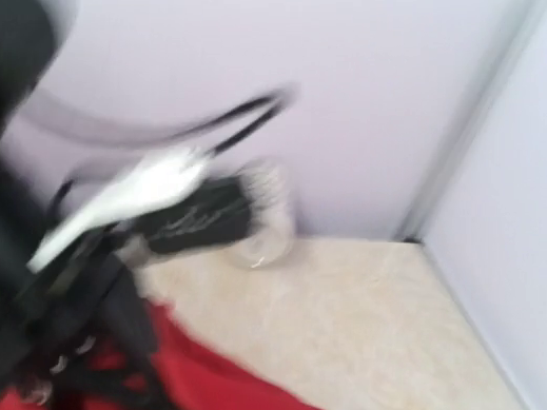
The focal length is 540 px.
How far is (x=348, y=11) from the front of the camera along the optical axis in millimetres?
637

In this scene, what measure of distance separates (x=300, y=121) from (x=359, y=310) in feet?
0.866

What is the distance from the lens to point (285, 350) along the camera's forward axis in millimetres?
605

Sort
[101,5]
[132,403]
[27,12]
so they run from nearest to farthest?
[27,12] → [132,403] → [101,5]

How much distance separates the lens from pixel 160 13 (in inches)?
22.72

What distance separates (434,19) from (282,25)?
209 millimetres

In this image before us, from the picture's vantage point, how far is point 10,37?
0.584 ft

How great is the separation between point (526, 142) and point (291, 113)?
12.41 inches

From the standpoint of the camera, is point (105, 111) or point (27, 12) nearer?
point (27, 12)

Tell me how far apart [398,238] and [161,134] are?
17.78 inches

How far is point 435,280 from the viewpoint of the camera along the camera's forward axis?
79.9 cm

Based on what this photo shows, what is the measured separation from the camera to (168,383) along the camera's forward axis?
0.264 m

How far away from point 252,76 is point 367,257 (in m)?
0.326

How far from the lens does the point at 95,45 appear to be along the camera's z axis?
0.579m

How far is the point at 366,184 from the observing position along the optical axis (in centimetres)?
82.7

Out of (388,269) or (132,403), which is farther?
(388,269)

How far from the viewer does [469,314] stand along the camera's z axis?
0.754 m

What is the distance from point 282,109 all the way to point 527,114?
12.81 inches

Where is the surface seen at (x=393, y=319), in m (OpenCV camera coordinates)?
(0.160, 0.153, 0.699)

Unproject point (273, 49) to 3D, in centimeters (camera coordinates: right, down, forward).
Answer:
(0.0, -19.0, 64.3)

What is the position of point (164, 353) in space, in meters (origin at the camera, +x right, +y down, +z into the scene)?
(-0.056, 0.077, 0.269)

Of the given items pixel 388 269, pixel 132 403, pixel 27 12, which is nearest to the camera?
pixel 27 12

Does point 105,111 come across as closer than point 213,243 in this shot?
No
